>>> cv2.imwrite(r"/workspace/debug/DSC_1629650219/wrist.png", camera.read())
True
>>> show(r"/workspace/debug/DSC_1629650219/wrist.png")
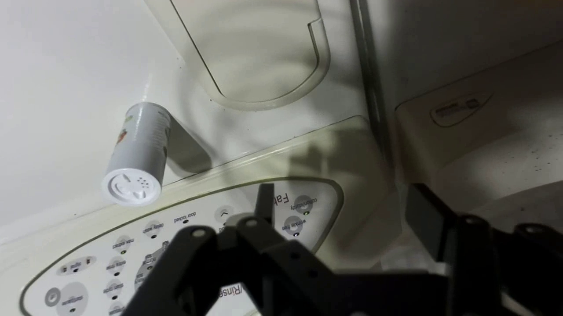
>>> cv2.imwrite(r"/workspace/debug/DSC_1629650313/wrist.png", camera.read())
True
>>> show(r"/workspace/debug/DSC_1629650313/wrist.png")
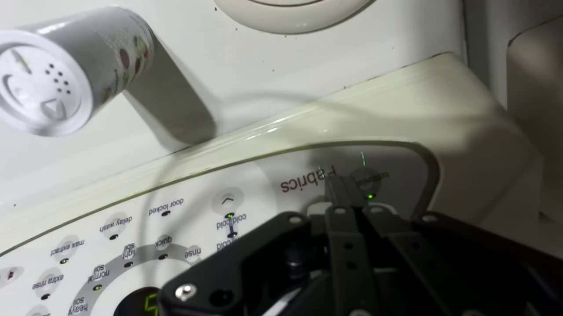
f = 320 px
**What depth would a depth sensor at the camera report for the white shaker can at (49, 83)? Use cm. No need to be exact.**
12 centimeters

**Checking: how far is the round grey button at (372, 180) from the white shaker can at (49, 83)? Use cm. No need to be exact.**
15 centimeters

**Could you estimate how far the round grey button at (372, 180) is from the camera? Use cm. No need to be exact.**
18 centimeters

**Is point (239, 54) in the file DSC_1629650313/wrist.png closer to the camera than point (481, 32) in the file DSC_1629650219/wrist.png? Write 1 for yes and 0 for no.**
1

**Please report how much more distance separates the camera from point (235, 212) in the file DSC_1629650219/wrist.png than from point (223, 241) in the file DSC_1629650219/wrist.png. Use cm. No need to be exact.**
21 centimeters

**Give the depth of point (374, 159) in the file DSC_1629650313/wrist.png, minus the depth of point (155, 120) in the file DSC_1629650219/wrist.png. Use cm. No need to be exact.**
-9 centimeters

